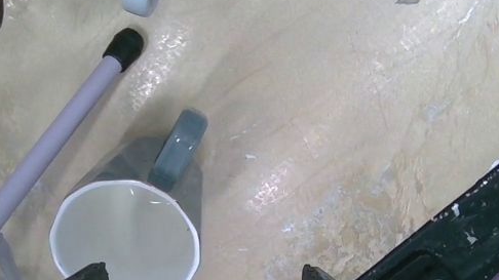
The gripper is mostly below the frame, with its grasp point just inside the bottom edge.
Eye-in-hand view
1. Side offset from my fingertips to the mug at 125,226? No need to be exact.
Left: 49 mm.
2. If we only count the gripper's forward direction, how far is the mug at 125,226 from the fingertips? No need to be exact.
73 mm.
